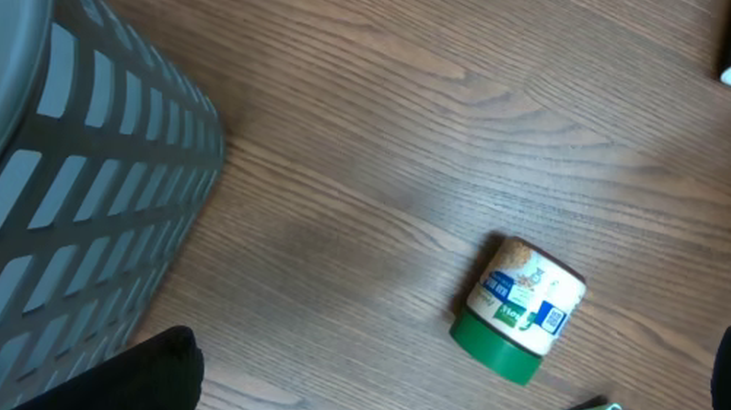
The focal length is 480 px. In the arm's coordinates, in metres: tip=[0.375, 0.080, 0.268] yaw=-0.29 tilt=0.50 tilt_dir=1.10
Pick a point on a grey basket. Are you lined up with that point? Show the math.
Grey basket: at (95, 159)
Where the gripper would land: (395, 242)
Offset right in the picture ≈ -0.108 m
Offset up in the picture ≈ 0.044 m
Picture right, in the arm's axes = (cos(yaw), sin(yaw)) = (cos(-0.29), sin(-0.29)) = (0.958, -0.286)
Picture up, in the arm's axes = (-sin(yaw), cos(yaw)) = (0.286, 0.958)
Move = offset right × picture right + offset up × picture up = -0.108 × (0.958, -0.286) + 0.044 × (0.286, 0.958) = (-0.091, 0.073) m
Target = tip + move = (0.375, 0.080) + (-0.091, 0.073) = (0.284, 0.153) m
Length of the move = √((-0.091)² + 0.073²) = 0.117 m
Lined up (within 0.02 m)? 0.117 ≥ 0.02, so no
